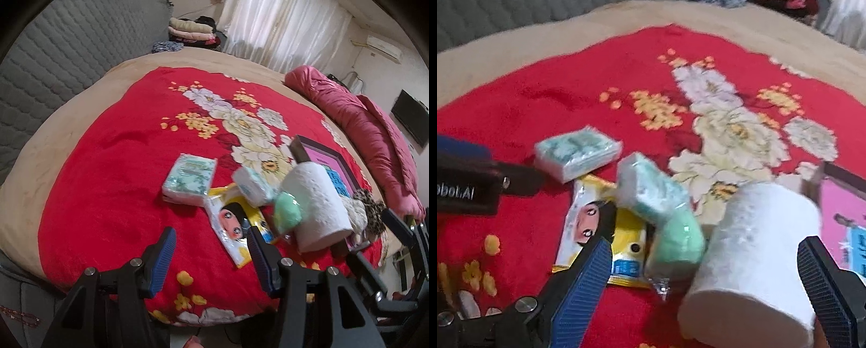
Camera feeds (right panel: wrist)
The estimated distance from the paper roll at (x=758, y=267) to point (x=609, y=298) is 11.6 centimetres.
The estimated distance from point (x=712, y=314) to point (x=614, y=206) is 13.3 centimetres.
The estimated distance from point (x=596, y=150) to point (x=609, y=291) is 13.3 centimetres.
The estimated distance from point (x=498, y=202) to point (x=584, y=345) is 14.0 centimetres.
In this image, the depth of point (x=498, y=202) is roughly 12.1 centimetres.
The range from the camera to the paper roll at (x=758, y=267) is 18.0 centimetres.
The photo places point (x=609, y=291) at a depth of 23.2 centimetres.
